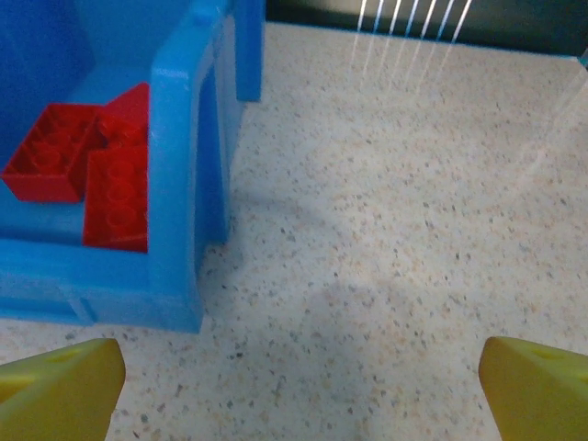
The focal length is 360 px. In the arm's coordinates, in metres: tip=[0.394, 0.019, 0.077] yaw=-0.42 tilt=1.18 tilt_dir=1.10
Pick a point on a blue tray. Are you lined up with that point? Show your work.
Blue tray: at (70, 50)
Spot straight below the gripper: (283, 419)
Gap right in the image ≈ -0.157 m
Gap up in the image ≈ 0.221 m
Image right, in the arm's axes = (cos(yaw), sin(yaw)) = (cos(-0.42), sin(-0.42)) = (0.913, -0.408)
Image up, in the arm's axes = (-sin(yaw), cos(yaw)) = (0.408, 0.913)
Move = gap right × image right + gap up × image up = -0.157 × (0.913, -0.408) + 0.221 × (0.408, 0.913) = (-0.053, 0.266) m
Target = tip + move = (0.394, 0.019) + (-0.053, 0.266) = (0.341, 0.285) m
Length of the move = √((-0.053)² + 0.266²) = 0.271 m
Lined up (within 0.02 m)? 0.271 ≥ 0.02, so no
